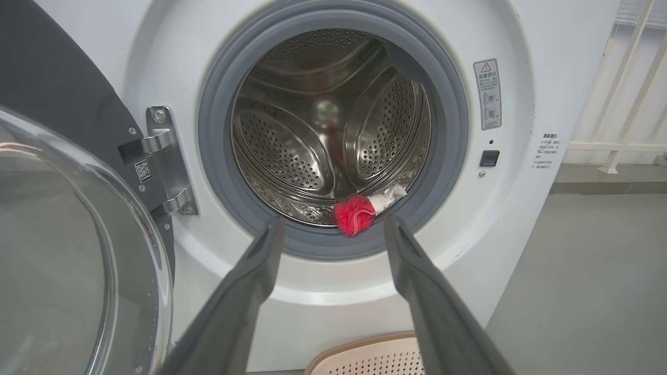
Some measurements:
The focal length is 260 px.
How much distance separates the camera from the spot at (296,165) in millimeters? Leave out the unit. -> 715
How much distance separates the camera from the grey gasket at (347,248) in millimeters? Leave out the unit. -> 398
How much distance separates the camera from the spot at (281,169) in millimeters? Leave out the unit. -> 719
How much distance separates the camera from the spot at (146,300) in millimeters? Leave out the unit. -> 199
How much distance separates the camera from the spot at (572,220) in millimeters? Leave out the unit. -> 1103
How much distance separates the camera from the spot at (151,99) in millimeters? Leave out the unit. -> 274
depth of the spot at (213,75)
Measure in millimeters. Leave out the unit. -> 267
